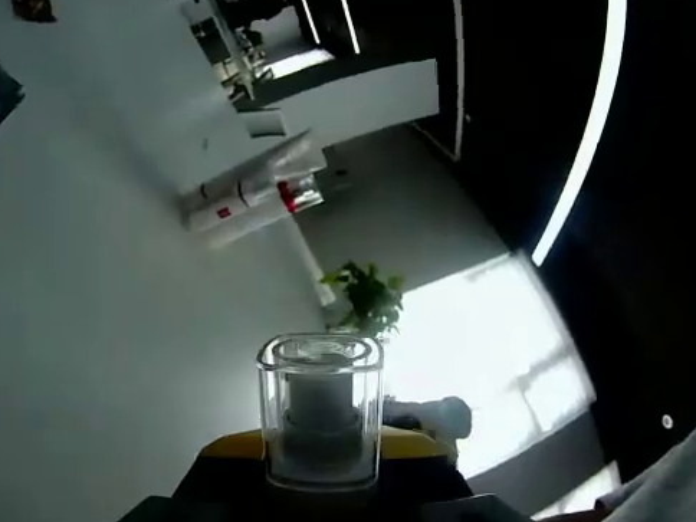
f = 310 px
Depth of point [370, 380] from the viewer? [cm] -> 7.7 cm
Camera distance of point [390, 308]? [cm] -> 126.6 cm
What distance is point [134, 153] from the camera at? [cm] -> 25.2 cm
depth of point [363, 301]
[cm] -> 122.6 cm
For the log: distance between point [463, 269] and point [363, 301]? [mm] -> 1909 mm
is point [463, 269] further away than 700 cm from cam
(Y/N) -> N
